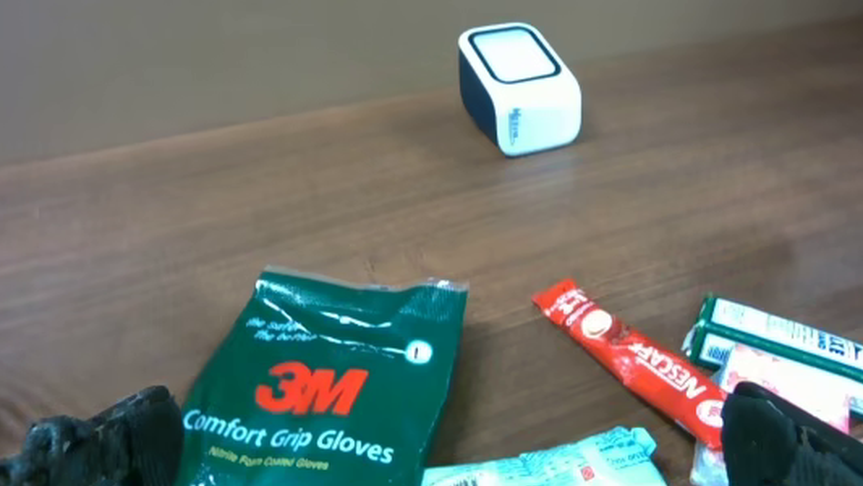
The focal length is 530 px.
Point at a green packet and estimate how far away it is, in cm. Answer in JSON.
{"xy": [314, 404], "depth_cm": 26.1}
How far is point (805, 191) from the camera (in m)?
0.434
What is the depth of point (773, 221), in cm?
40.3
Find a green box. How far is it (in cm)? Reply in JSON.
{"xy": [732, 324], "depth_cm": 28.3}
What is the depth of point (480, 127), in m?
0.537
